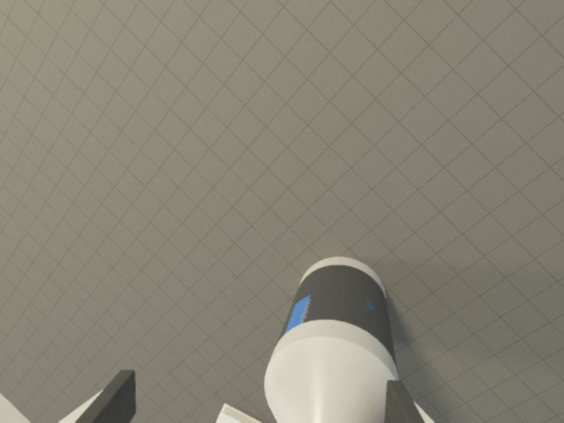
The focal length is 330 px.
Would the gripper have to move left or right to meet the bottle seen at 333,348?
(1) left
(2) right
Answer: 2
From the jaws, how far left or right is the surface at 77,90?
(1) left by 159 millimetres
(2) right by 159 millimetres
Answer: 1
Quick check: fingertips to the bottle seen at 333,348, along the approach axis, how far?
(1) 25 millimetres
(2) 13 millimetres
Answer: 2
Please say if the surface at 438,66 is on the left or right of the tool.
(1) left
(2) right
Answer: 2
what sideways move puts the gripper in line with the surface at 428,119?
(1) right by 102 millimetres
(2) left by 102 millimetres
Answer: 1
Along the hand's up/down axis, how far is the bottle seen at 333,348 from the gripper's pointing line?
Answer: Up by 15 millimetres
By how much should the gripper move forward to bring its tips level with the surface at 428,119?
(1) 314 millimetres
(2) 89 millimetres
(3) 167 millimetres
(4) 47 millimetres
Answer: 2
